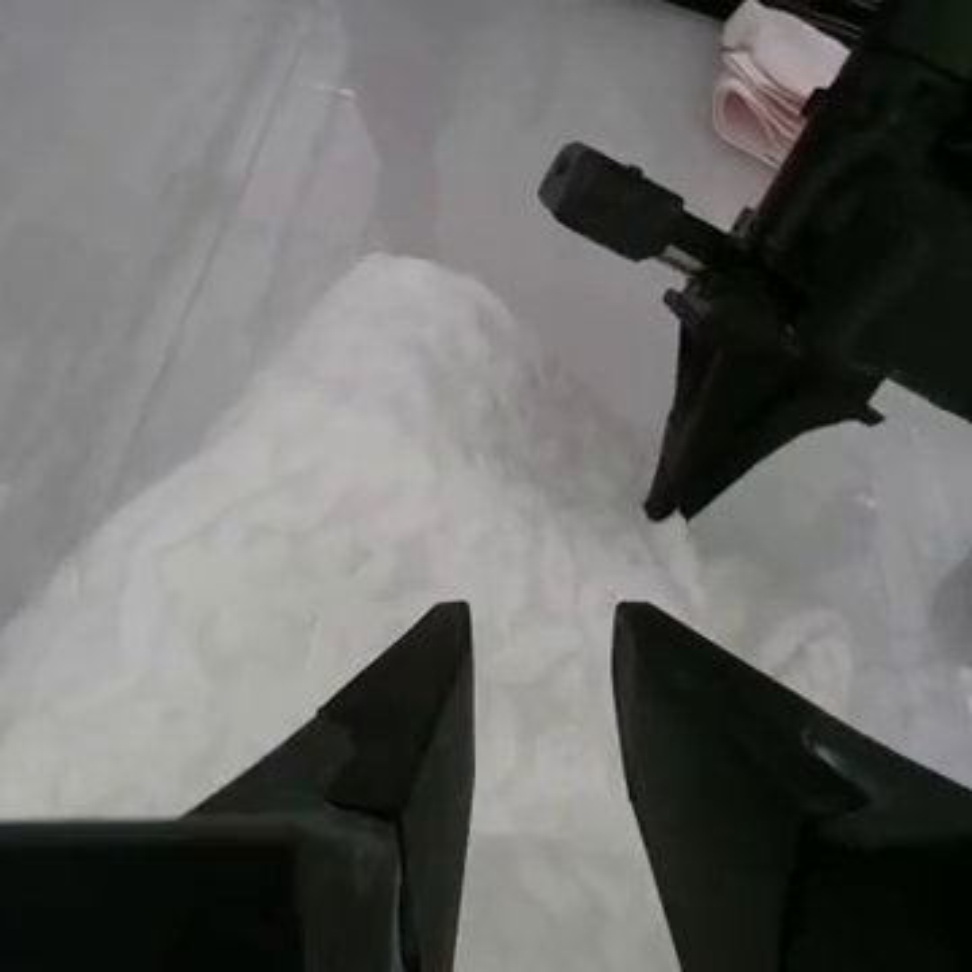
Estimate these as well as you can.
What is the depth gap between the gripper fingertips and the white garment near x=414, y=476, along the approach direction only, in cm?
about 21.6 cm
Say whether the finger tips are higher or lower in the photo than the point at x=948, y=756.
higher
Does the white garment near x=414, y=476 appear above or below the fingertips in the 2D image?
above
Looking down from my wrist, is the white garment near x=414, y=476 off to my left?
yep
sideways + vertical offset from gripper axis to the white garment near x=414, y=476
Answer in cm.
2.9 cm to the left, 5.1 cm down
